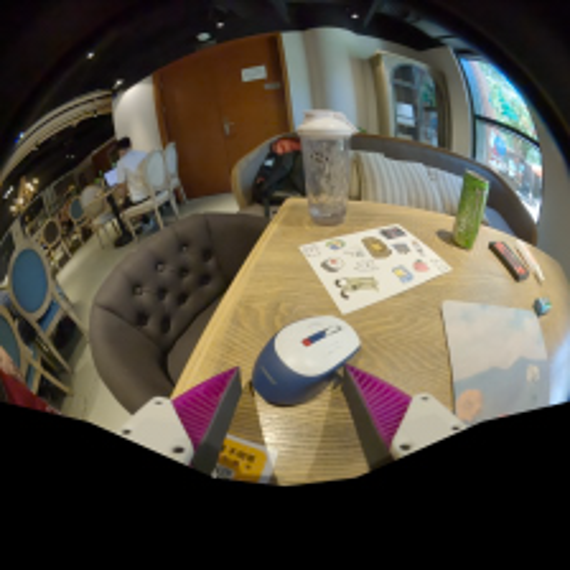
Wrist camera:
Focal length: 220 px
### For the log: distance between the surface at 143,209 and the bench at 281,286? (in cm)
Close to 245.5cm.

### Which is closer to the camera if you compare the surface at 436,245 and the surface at 298,365?
Pretty sure it's the surface at 298,365.

### Quick one: the bench at 281,286 or the surface at 143,209, which is farther out from the camera?
The surface at 143,209 is farther.

